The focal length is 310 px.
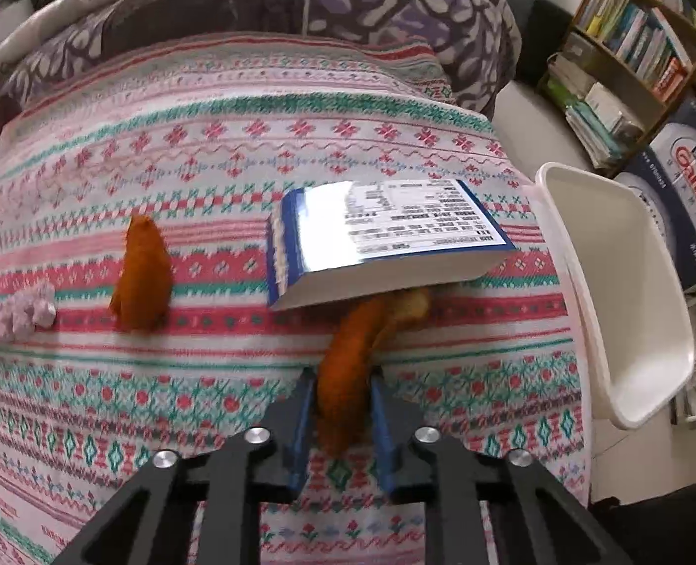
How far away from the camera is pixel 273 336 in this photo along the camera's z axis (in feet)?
0.423

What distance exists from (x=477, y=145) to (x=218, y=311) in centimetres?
20.5

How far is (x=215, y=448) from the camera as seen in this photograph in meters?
0.106

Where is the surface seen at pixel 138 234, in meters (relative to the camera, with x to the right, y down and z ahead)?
(-0.097, -0.024, 0.117)

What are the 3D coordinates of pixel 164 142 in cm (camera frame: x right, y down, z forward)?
(-12.2, -9.6, 16.2)

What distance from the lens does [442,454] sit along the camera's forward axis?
6.7cm

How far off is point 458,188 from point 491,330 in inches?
2.91

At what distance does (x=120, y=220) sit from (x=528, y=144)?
0.867 meters

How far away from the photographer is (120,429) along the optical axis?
0.330 feet

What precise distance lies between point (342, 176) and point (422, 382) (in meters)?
0.117

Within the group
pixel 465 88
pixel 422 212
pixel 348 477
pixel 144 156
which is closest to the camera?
pixel 348 477

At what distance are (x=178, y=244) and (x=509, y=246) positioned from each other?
16.1 cm

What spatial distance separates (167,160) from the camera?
0.522 ft

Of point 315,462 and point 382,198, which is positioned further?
point 382,198

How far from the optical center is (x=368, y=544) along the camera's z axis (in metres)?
0.095

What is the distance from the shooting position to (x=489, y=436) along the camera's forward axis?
0.118 m

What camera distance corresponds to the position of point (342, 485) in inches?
4.19

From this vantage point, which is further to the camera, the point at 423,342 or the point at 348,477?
the point at 423,342

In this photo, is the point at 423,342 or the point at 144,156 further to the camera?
the point at 144,156

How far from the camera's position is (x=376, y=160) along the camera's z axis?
0.175 meters

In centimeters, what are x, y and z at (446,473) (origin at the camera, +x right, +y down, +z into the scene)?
(2.4, 4.5, 6.0)

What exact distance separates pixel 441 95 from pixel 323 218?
229mm

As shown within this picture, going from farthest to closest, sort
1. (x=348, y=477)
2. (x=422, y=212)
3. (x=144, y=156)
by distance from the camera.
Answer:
(x=144, y=156) → (x=422, y=212) → (x=348, y=477)
